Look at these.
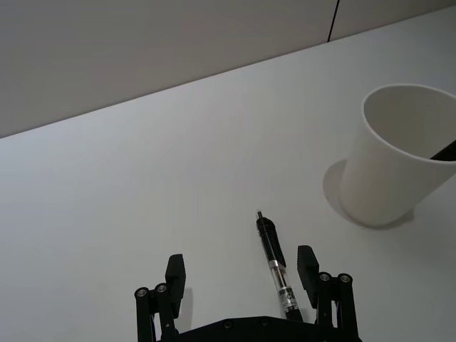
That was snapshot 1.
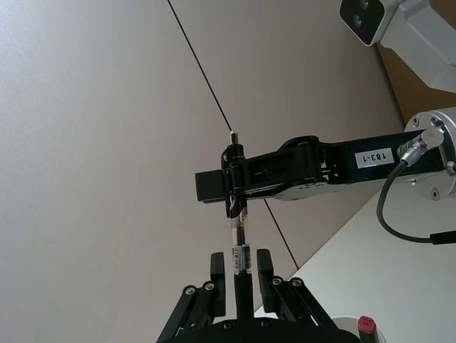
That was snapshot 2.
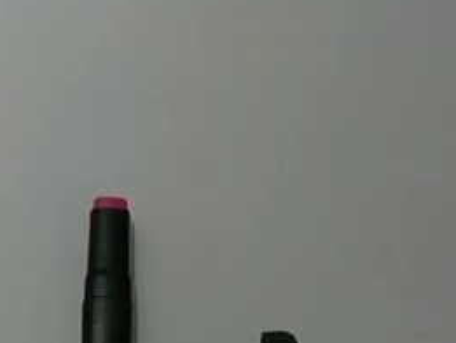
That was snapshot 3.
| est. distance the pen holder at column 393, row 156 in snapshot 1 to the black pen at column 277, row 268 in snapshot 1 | 12.7 centimetres |
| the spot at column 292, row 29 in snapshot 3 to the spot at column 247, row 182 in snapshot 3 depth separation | 4.2 centimetres |
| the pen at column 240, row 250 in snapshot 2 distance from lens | 17.1 centimetres |
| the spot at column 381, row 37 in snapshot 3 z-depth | 31.4 centimetres |
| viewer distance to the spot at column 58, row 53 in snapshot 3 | 28.7 centimetres |
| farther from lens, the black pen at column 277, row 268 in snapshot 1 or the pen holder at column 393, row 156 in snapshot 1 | the black pen |
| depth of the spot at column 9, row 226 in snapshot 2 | 38.6 centimetres |
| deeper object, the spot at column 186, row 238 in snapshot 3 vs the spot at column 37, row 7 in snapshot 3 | the spot at column 37, row 7 in snapshot 3 |
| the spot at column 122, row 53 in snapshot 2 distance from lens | 48.3 centimetres |
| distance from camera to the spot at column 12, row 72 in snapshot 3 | 27.9 centimetres |
